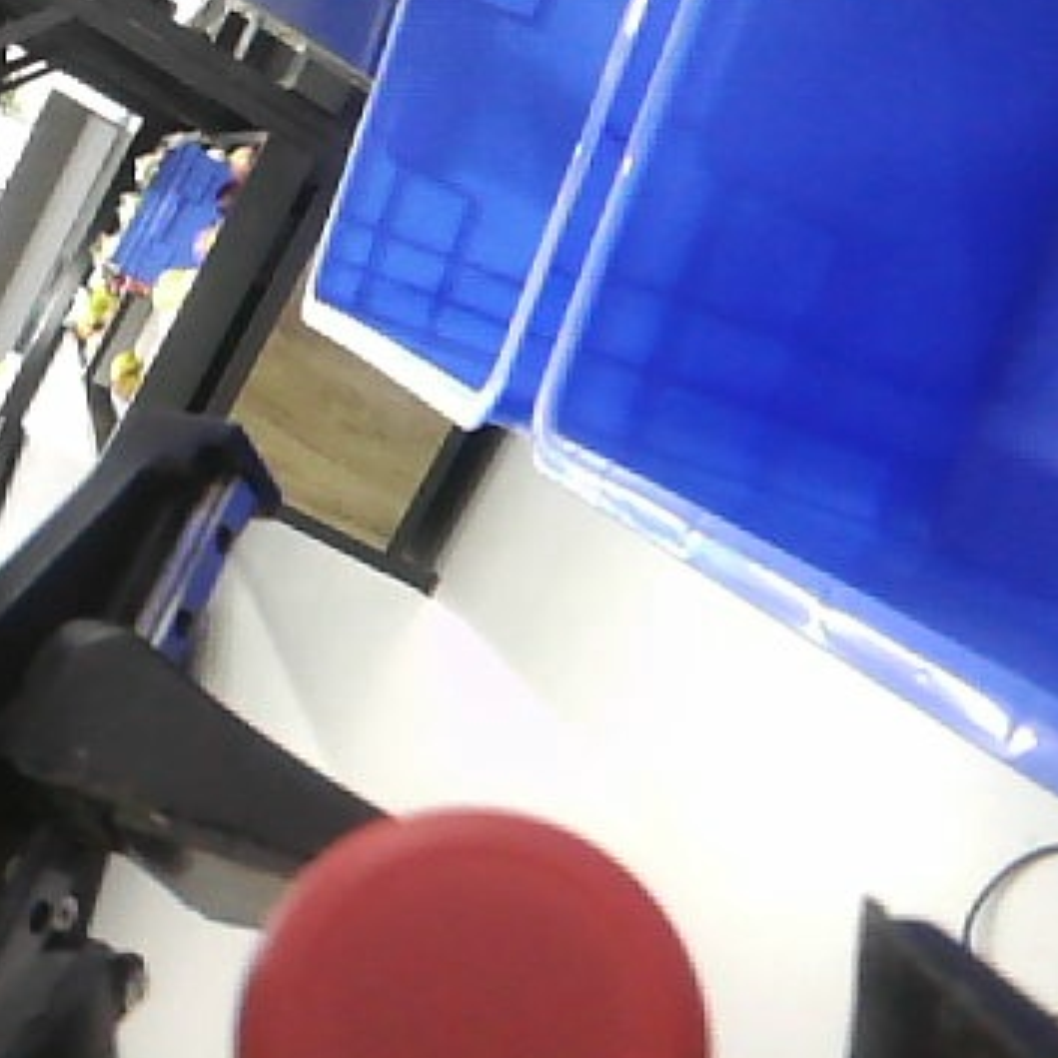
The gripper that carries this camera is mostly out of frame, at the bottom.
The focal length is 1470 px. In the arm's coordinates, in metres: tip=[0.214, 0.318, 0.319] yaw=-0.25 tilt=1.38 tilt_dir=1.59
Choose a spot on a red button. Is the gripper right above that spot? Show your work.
Red button: at (472, 1050)
Spot straight below the gripper: (490, 1044)
Offset right in the image ~ 0.001 m
Offset up in the image ~ -0.002 m
Image right, in the arm's axes = (cos(yaw), sin(yaw)) = (cos(-0.25), sin(-0.25)) = (0.969, -0.247)
Image up, in the arm's axes = (-sin(yaw), cos(yaw)) = (0.247, 0.969)
Move = offset right * image right + offset up * image up = 0.001 * (0.969, -0.247) + (-0.002) * (0.247, 0.969) = (0.000, -0.002) m
Goal = tip + move = (0.214, 0.318) + (0.000, -0.002) = (0.214, 0.316) m
Length of the move = sqrt(0.000**2 + (-0.002)**2) = 0.002 m
Lined up (within 0.02 m)? 0.002 < 0.02, so yes
